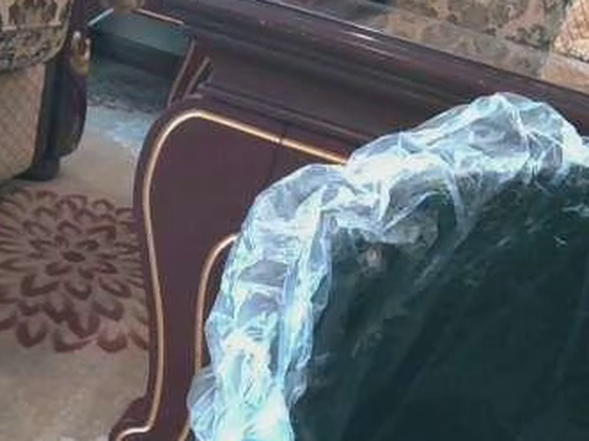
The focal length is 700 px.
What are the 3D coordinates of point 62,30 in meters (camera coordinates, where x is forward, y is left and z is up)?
(1.171, 0.389, 0.319)

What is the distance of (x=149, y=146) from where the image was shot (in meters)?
0.647

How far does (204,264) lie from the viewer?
670 mm

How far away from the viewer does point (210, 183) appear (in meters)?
0.642

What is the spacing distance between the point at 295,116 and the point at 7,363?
520 millimetres

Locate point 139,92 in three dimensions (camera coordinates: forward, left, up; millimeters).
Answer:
(2391, 530, 433)

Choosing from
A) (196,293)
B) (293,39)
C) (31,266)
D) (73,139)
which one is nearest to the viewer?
(293,39)

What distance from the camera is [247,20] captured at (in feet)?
1.834

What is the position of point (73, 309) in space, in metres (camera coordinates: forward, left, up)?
(1.027, 0.336, -0.134)

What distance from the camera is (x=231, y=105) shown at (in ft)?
2.028

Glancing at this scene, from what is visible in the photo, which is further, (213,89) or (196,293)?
(196,293)

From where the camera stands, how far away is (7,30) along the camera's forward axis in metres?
0.989

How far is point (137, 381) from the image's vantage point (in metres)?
0.906

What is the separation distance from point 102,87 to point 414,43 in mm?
1928

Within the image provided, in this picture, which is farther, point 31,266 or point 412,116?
point 31,266

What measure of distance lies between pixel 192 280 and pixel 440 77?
0.957 ft

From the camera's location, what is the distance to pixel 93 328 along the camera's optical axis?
0.992 m

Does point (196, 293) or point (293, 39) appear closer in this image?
point (293, 39)

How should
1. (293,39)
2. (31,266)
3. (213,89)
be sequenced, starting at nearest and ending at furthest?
(293,39) → (213,89) → (31,266)

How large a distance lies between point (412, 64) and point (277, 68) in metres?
0.108

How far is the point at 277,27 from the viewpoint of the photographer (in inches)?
21.90

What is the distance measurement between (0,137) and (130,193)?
0.375 metres

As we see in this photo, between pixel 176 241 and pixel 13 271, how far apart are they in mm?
527
